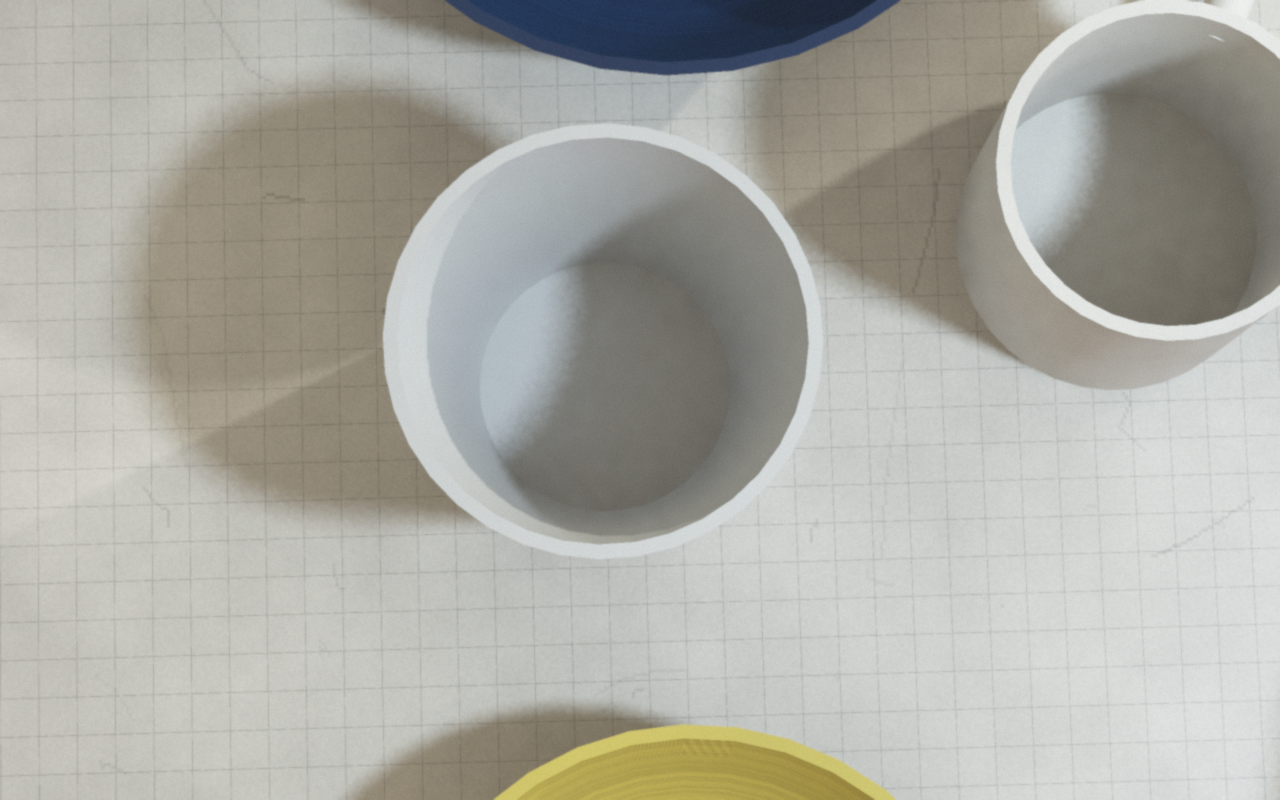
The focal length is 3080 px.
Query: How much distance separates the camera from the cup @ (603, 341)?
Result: It's about 71.2 centimetres away.
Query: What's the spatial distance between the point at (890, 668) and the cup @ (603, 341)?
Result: I'd say 10.0 centimetres.
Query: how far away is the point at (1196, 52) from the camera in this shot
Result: It's about 67.2 centimetres away.
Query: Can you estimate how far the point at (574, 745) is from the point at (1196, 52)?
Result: Roughly 20.9 centimetres in a straight line.
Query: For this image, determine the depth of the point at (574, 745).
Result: 70.4 centimetres.
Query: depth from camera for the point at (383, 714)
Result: The depth is 70.5 centimetres.
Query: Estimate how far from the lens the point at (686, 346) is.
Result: It's roughly 71.2 centimetres from the lens.
